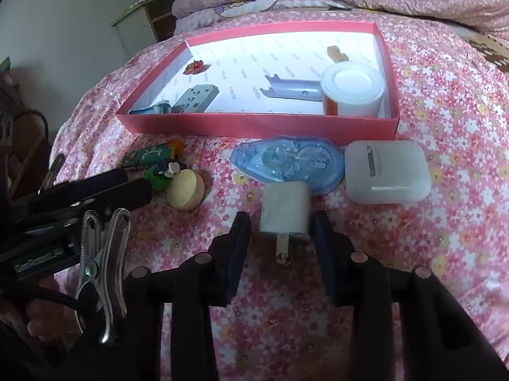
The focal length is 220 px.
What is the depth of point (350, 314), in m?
0.090
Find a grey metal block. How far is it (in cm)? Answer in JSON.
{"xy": [196, 98], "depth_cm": 20.8}
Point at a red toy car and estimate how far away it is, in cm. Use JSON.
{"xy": [195, 67], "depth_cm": 24.5}
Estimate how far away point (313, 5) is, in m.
0.580
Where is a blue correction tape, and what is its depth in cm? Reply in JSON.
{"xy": [289, 163], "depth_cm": 13.9}
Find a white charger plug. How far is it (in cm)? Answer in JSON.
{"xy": [285, 205], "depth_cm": 11.1}
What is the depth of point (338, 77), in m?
0.127
